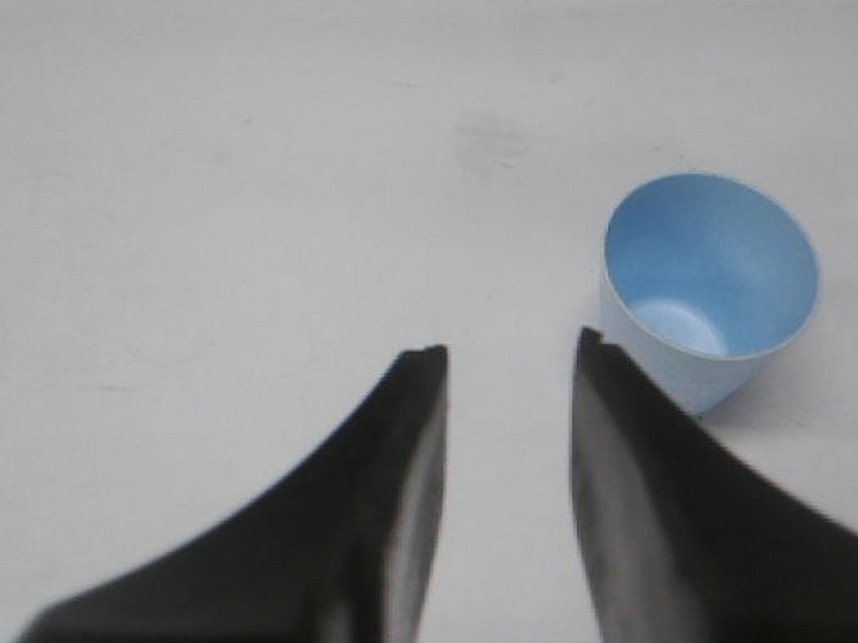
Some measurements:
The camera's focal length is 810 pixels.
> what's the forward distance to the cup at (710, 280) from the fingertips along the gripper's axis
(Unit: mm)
212
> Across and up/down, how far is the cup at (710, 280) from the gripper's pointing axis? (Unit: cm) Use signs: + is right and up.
[8.8, -7.3]
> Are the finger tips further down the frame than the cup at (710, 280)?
yes
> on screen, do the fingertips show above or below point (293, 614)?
above
